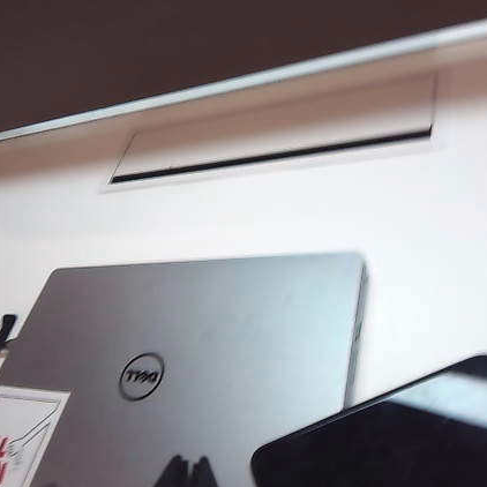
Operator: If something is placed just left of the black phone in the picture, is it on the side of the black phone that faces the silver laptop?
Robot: yes
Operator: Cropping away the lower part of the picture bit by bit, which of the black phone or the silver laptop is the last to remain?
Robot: the silver laptop
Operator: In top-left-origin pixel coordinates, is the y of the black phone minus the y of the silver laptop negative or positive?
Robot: positive
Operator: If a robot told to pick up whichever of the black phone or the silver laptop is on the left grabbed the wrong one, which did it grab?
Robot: the black phone
